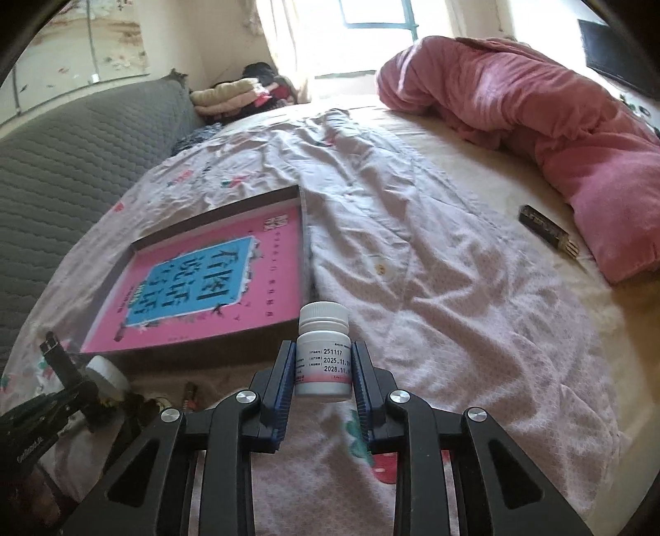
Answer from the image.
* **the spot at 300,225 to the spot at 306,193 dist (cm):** 7
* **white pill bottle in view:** yes
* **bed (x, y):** 453,288
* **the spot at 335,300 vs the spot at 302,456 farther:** spot at 335,300
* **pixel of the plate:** not in the image
